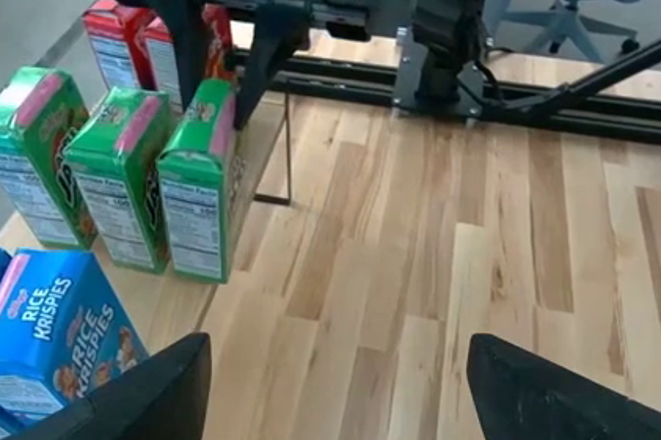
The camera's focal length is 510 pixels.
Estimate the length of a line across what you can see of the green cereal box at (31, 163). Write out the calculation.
Real size ≈ 12.6 cm
Edges: (25, 68), (36, 235)
Apparent size = sqrt((36 - 25)^2 + (235 - 68)^2) = 167 px
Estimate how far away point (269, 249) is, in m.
0.605
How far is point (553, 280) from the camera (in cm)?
57.4
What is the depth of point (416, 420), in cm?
48.3
